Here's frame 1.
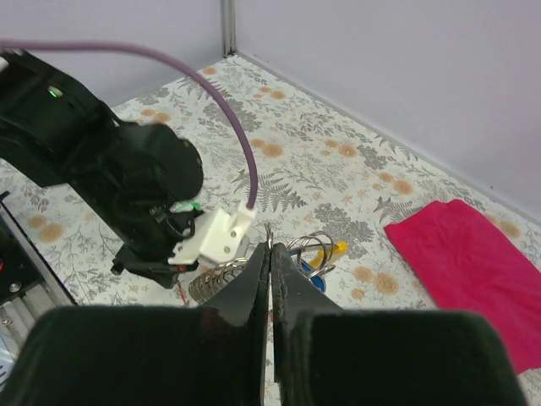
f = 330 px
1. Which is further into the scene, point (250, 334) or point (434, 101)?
Point (434, 101)
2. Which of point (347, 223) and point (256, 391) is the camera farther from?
Point (347, 223)
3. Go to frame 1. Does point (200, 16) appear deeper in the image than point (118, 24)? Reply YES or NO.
YES
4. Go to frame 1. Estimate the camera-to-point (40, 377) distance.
About 3.0 centimetres
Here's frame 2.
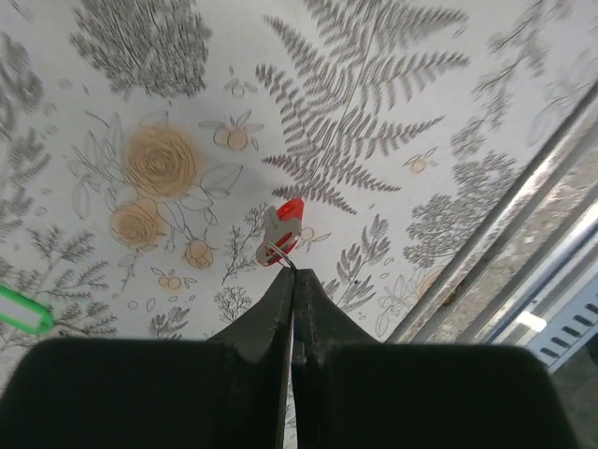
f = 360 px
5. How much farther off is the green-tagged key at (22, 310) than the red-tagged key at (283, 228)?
About 5.2 centimetres
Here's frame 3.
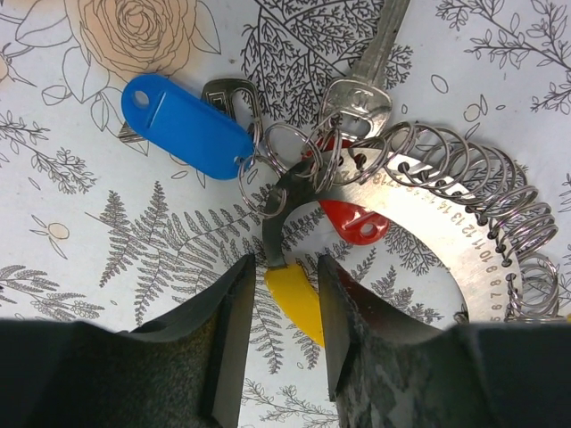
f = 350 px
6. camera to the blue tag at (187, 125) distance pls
About 12.1 centimetres
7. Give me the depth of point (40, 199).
About 13.9 centimetres
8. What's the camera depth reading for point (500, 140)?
About 12.8 centimetres
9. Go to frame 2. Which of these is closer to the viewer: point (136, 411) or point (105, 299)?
Point (136, 411)
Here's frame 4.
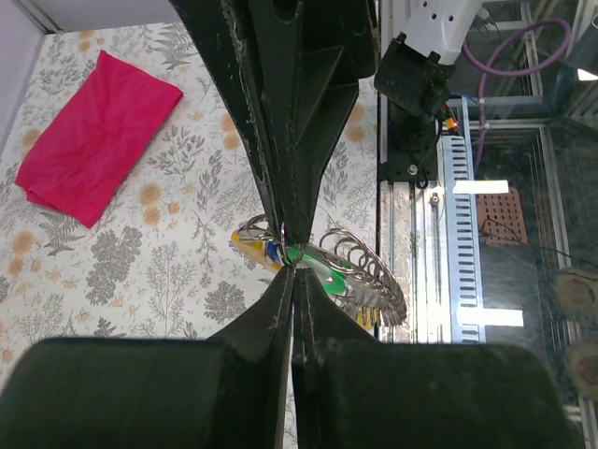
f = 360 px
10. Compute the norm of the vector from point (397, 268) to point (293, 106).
About 40.6 centimetres
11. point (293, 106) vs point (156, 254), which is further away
Point (156, 254)
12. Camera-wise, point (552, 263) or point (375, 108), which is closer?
Point (552, 263)
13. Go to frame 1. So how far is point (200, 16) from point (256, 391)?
About 103.1 centimetres
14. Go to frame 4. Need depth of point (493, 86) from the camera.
About 55.5 centimetres
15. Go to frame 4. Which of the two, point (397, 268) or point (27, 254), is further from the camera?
Point (27, 254)
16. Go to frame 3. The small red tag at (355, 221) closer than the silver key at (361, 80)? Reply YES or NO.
NO
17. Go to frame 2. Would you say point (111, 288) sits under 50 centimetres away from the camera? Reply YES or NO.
YES
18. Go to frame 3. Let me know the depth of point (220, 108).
About 12.2 centimetres
